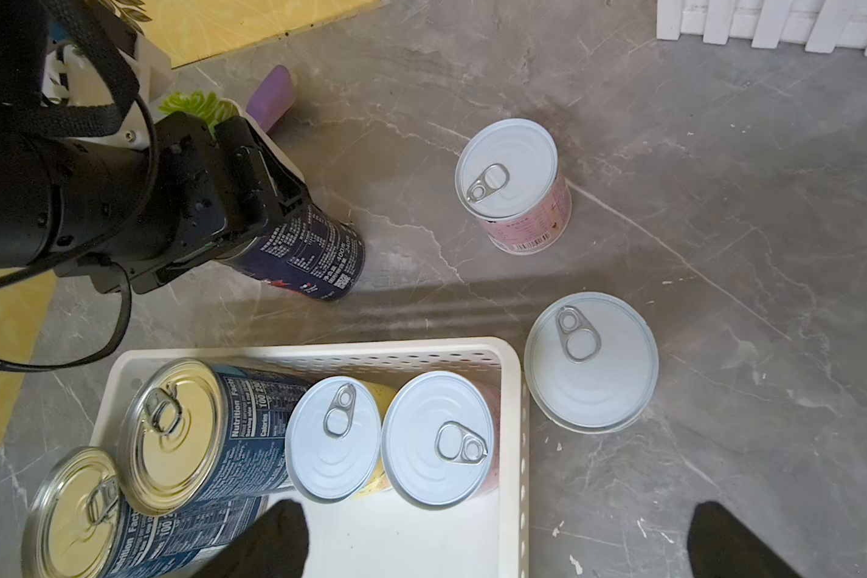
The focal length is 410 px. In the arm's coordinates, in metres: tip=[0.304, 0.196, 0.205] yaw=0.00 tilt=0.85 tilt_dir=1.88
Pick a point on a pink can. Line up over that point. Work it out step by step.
Pink can: at (510, 185)
Going straight down, the gripper lands at: (587, 472)
Offset right in the image: about -0.034 m
Offset up in the image: about 0.176 m
Image right, in the arm's axes = (cos(yaw), sin(yaw)) = (cos(0.00), sin(0.00)) = (1.000, 0.000)
Image up, in the arm's axes = (-sin(yaw), cos(yaw)) = (0.000, 1.000)
Move = offset right * image right + offset up * image up = -0.034 * (1.000, 0.000) + 0.176 * (0.000, 1.000) = (-0.034, 0.176) m
New position = tip + move = (0.304, 0.196) + (-0.034, 0.176) = (0.270, 0.372) m
Distance to move = sqrt((-0.034)^2 + 0.176^2) = 0.179 m
Already lined up (within 0.02 m)? 0.179 >= 0.02, so no
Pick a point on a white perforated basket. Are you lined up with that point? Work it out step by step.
White perforated basket: at (516, 490)
Going straight down, the gripper lands at: (587, 472)
Offset right in the image: about -0.026 m
Offset up in the image: about -0.004 m
Image right, in the arm's axes = (cos(yaw), sin(yaw)) = (cos(0.00), sin(0.00)) = (1.000, 0.000)
Image up, in the arm's axes = (-sin(yaw), cos(yaw)) = (0.000, 1.000)
Move = offset right * image right + offset up * image up = -0.026 * (1.000, 0.000) + (-0.004) * (0.000, 1.000) = (-0.026, -0.004) m
New position = tip + move = (0.304, 0.196) + (-0.026, -0.004) = (0.278, 0.192) m
Distance to move = sqrt((-0.026)^2 + (-0.004)^2) = 0.026 m
Lined up (within 0.02 m)? 0.026 >= 0.02, so no
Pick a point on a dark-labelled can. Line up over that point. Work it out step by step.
Dark-labelled can: at (312, 253)
Going straight down, the gripper lands at: (587, 472)
Offset right in the image: about -0.189 m
Offset up in the image: about 0.143 m
Image right, in the arm's axes = (cos(yaw), sin(yaw)) = (cos(0.00), sin(0.00)) = (1.000, 0.000)
Image up, in the arm's axes = (-sin(yaw), cos(yaw)) = (0.000, 1.000)
Move = offset right * image right + offset up * image up = -0.189 * (1.000, 0.000) + 0.143 * (0.000, 1.000) = (-0.189, 0.143) m
New position = tip + move = (0.304, 0.196) + (-0.189, 0.143) = (0.115, 0.339) m
Distance to move = sqrt((-0.189)^2 + 0.143^2) = 0.237 m
Already lined up (within 0.02 m)? 0.237 >= 0.02, so no
